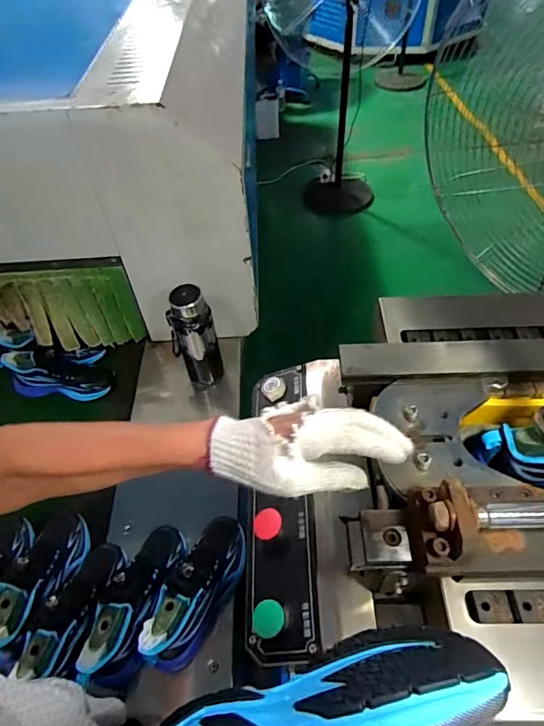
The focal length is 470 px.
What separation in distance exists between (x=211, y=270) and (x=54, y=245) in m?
0.323

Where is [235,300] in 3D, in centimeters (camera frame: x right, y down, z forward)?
(-8.5, -14.5, 107.3)

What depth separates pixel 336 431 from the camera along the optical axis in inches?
15.84

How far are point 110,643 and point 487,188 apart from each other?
1057mm

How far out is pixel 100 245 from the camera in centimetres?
96.7

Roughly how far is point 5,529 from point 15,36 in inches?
62.28

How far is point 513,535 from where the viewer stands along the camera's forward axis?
0.453m

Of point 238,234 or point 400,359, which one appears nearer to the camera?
point 400,359

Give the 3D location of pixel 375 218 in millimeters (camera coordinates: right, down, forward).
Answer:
(588, -818, 2647)

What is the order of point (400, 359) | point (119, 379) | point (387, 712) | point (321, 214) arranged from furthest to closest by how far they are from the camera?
point (321, 214)
point (119, 379)
point (400, 359)
point (387, 712)

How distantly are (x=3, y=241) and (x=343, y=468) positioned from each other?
870 mm

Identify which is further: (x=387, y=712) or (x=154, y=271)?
(x=154, y=271)

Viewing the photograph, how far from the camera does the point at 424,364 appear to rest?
610 millimetres

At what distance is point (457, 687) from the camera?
0.255 m

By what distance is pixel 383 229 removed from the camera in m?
2.654

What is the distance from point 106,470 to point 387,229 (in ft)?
8.180

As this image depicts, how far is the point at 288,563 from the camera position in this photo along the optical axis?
578 millimetres

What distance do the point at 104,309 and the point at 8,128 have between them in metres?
0.410

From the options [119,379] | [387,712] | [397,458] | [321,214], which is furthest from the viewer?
[321,214]

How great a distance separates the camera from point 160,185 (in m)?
0.873

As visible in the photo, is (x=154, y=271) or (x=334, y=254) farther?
(x=334, y=254)

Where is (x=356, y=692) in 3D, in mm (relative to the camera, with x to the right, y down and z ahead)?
(47, 183, 259)

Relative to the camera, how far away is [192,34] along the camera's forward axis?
4.388ft
